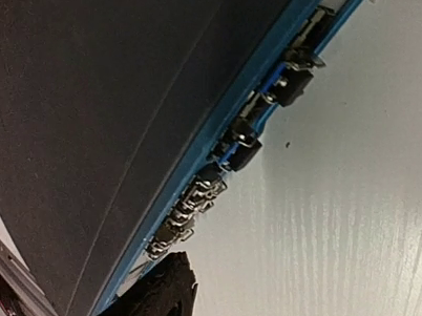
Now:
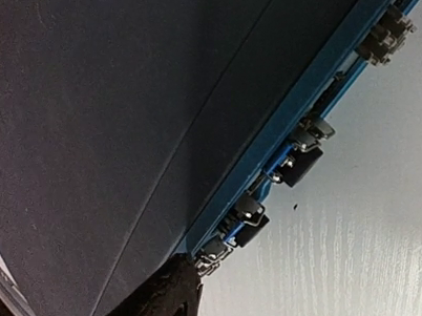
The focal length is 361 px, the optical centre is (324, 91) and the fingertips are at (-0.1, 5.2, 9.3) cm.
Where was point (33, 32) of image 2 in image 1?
out of view
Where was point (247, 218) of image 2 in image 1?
[241, 140]
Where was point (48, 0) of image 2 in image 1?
out of view
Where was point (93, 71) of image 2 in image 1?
[106, 9]
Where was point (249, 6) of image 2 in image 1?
out of view
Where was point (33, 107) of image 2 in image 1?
[43, 54]
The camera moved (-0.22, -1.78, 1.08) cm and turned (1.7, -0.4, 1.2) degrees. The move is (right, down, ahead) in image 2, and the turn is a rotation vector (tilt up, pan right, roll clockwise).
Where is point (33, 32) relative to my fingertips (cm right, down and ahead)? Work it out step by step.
Match in image 1: out of view, so can't triangulate
Estimated depth ≈ 12.0 cm
Right of the camera ≈ -12.6 cm
Down from the camera ≈ -2.6 cm
From the fingertips = (right, down, depth) − fingertips = (-12.6, -2.6, 12.0) − (-0.1, 5.2, 9.3) = (-12.5, -7.8, 2.7) cm
Between the fingers? no
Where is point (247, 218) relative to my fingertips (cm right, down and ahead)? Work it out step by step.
Match in image 1: (241, 140)
Lens distortion: too large to triangulate
Estimated depth ≈ 9.8 cm
Right of the camera ≈ -2.2 cm
Down from the camera ≈ 3.7 cm
From the fingertips = (right, down, depth) − fingertips = (-2.2, 3.7, 9.8) − (-0.1, 5.2, 9.3) = (-2.1, -1.5, 0.5) cm
Between the fingers? maybe
